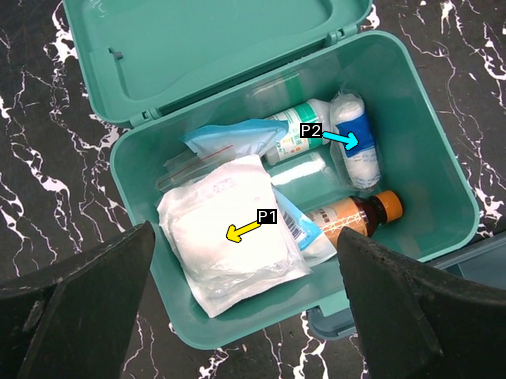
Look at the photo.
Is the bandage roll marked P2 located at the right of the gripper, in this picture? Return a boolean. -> true
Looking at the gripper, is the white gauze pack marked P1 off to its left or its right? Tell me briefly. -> Left, judging by the image.
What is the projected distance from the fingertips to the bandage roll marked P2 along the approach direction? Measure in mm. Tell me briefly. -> 130 mm in the pointing direction.
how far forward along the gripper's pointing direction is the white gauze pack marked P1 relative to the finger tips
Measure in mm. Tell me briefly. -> Looks like 41 mm.
